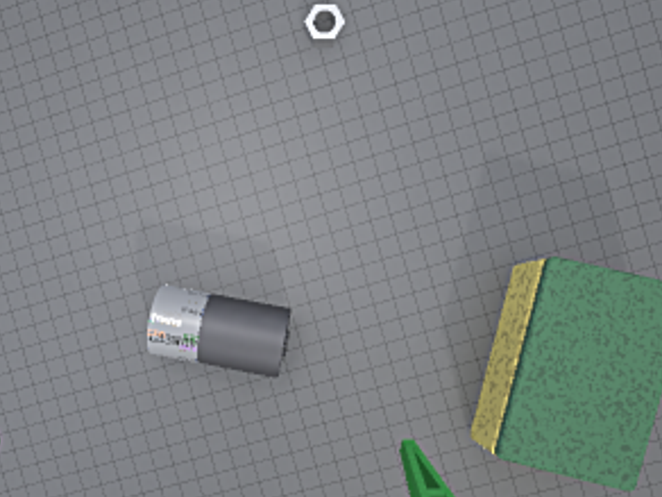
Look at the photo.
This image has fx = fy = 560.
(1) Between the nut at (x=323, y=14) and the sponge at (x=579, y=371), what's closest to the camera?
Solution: sponge
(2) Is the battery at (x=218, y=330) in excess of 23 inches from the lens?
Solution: no
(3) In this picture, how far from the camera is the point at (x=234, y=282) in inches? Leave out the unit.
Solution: 10.7
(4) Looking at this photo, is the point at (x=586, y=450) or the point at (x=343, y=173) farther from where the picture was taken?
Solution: point at (x=343, y=173)
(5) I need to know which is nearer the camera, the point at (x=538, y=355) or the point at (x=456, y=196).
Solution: point at (x=538, y=355)
